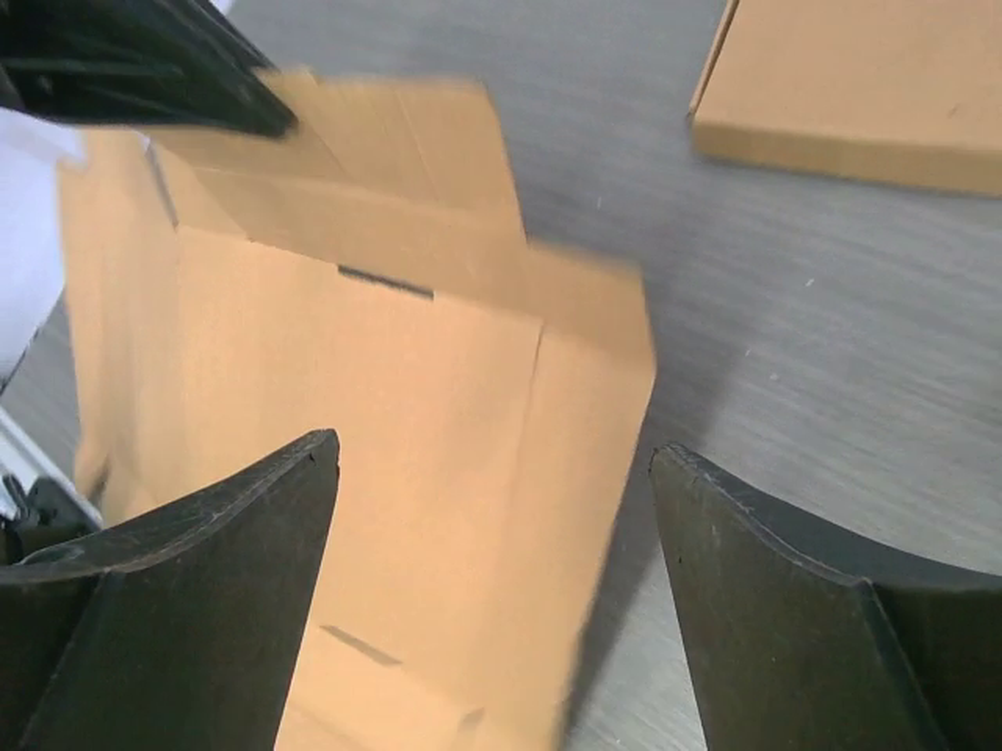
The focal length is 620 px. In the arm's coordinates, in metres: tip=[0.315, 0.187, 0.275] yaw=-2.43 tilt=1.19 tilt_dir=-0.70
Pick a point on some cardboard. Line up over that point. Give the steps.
Cardboard: pixel (861, 89)
Where the gripper would land: (615, 498)
Offset right in the image ≈ 0.143 m
Offset up in the image ≈ 0.241 m
Image right, in the arm's axes = (cos(yaw), sin(yaw)) = (cos(-2.43), sin(-2.43)) = (-0.757, -0.653)
Image up, in the arm's axes = (-sin(yaw), cos(yaw)) = (0.653, -0.757)
Move = offset right * image right + offset up * image up = 0.143 * (-0.757, -0.653) + 0.241 * (0.653, -0.757) = (0.049, -0.276) m
New position = tip + move = (0.315, 0.187) + (0.049, -0.276) = (0.364, -0.089) m
Length of the move = sqrt(0.049^2 + (-0.276)^2) = 0.280 m
Lined up before moving (within 0.02 m)? 0.280 >= 0.02, so no
